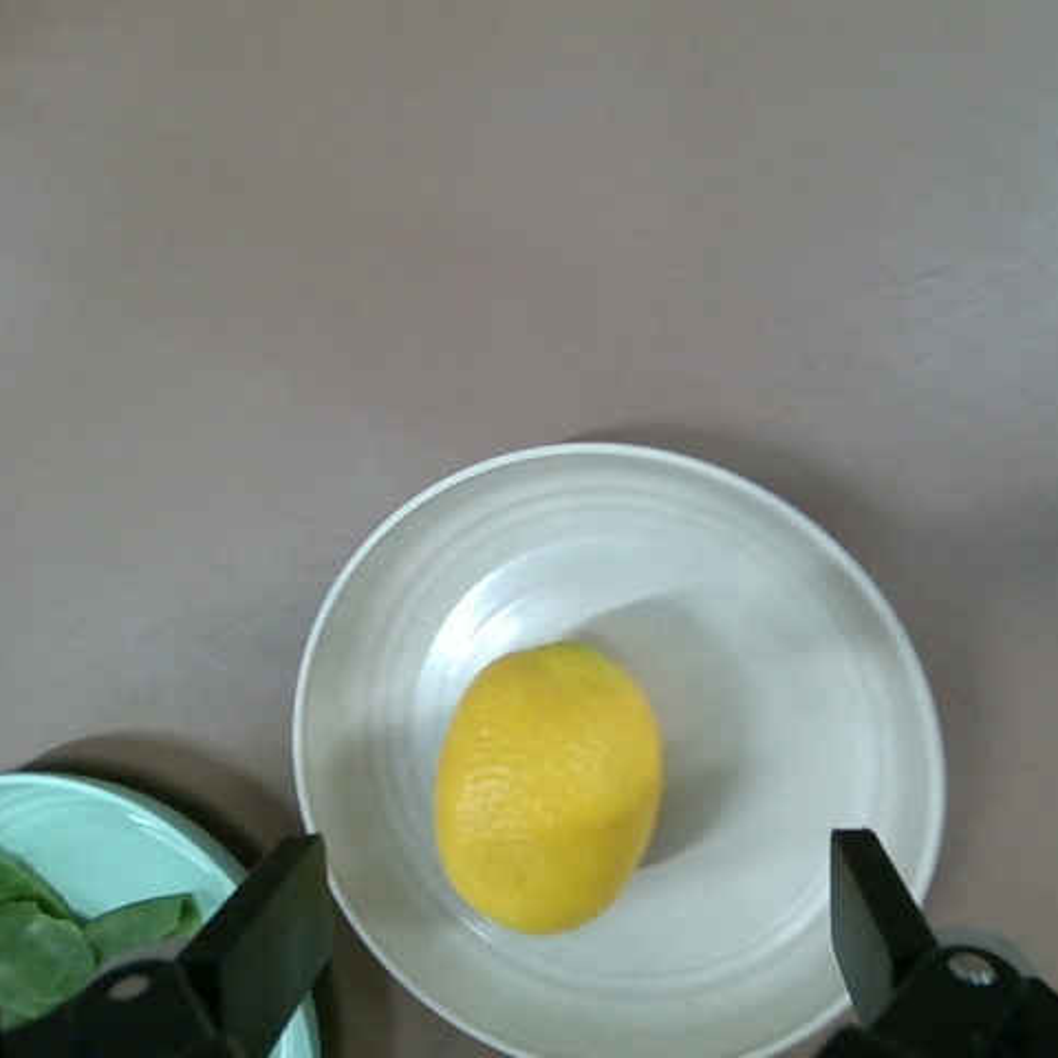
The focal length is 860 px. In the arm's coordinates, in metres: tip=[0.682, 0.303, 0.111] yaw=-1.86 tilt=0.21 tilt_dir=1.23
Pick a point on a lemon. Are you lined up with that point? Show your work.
Lemon: pixel (552, 750)
Going straight down, the gripper lands at: (650, 726)
Offset right in the image: about -0.022 m
Offset up in the image: about -0.001 m
Image right, in the arm's axes = (cos(yaw), sin(yaw)) = (cos(-1.86), sin(-1.86)) = (-0.285, -0.958)
Image up, in the arm's axes = (-sin(yaw), cos(yaw)) = (0.958, -0.285)
Move = offset right * image right + offset up * image up = -0.022 * (-0.285, -0.958) + (-0.001) * (0.958, -0.285) = (0.005, 0.021) m
New position = tip + move = (0.682, 0.303) + (0.005, 0.021) = (0.687, 0.324) m
Length of the move = sqrt(0.005^2 + 0.021^2) = 0.022 m
Lined up (within 0.02 m)? 0.022 >= 0.02, so no
